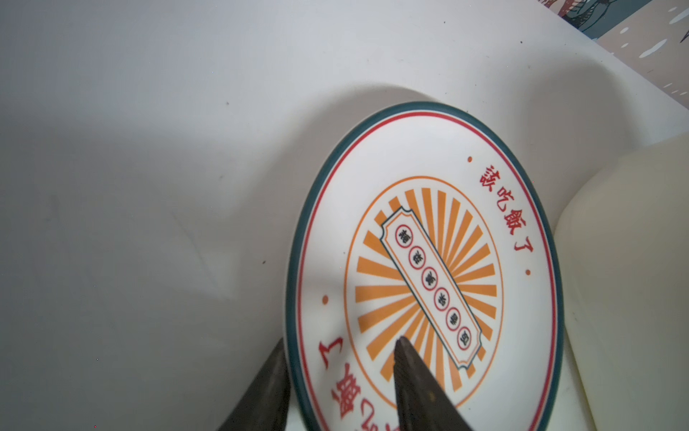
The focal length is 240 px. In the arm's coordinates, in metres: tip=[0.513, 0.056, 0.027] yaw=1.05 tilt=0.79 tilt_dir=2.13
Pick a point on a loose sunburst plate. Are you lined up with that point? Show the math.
Loose sunburst plate: pixel (429, 261)
Where the gripper would land if lowered straight down: (337, 348)
Error right in the image ≈ 0.056 m
Error up in the image ≈ 0.032 m
Image right, in the arm's axes = (cos(yaw), sin(yaw)) = (cos(1.05), sin(1.05)) = (0.498, 0.867)
Image up, in the arm's axes = (-sin(yaw), cos(yaw)) = (-0.867, 0.498)
Move = error right × image right + error up × image up = 0.056 × (0.498, 0.867) + 0.032 × (-0.867, 0.498) = (0.000, 0.064) m
Target = tip + move = (0.513, 0.056) + (0.000, 0.064) = (0.513, 0.120) m
Distance to move = √(0.000² + 0.064²) = 0.064 m
Lined up (within 0.02 m)? 0.064 ≥ 0.02, so no
